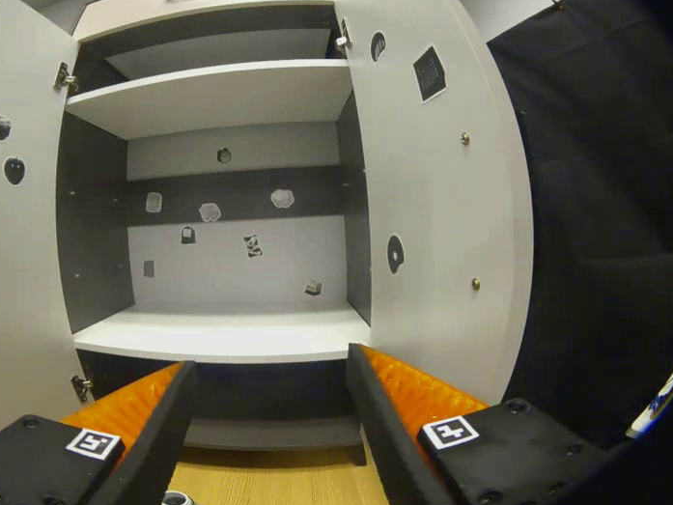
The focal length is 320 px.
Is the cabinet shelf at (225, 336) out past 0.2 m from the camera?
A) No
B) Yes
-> B
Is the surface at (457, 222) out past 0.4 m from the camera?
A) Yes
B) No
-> B
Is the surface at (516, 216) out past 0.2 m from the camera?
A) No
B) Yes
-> A
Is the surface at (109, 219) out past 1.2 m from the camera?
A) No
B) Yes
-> A
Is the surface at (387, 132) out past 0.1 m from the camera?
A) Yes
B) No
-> A
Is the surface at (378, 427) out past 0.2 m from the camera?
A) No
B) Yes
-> A
